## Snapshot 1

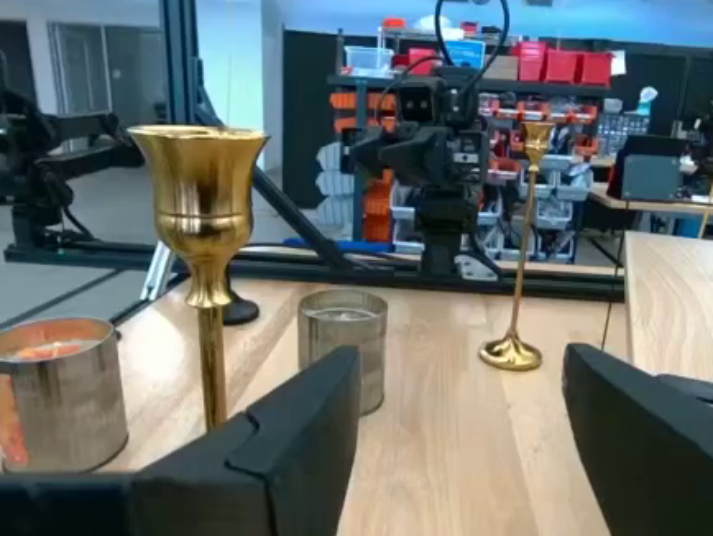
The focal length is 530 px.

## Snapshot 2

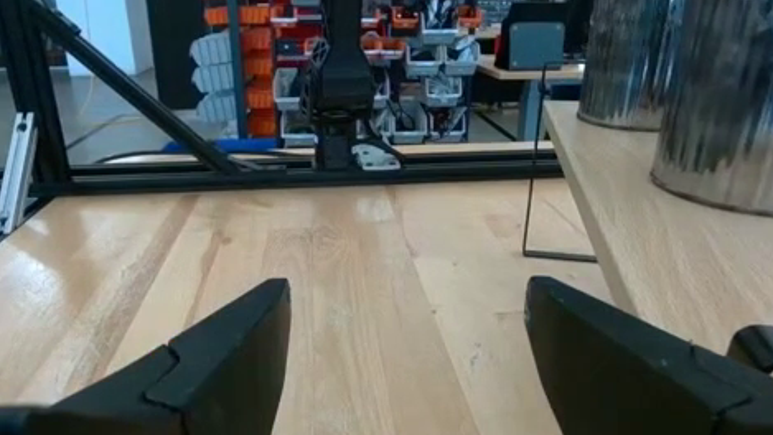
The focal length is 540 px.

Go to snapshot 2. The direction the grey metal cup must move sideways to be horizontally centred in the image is left.
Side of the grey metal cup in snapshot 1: left.
